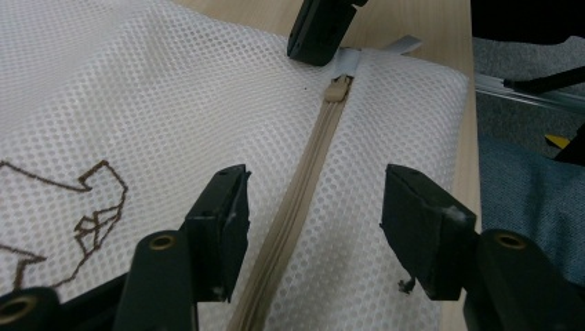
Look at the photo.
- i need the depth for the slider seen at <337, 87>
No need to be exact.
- 17 centimeters
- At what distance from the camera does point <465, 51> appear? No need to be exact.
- 21 centimeters
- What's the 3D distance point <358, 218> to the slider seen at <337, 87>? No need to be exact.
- 8 centimeters
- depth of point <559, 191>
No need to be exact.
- 20 centimeters
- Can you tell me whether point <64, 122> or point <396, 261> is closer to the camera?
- point <396, 261>
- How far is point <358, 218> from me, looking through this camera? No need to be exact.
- 14 centimeters
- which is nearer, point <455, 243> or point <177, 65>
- point <455, 243>
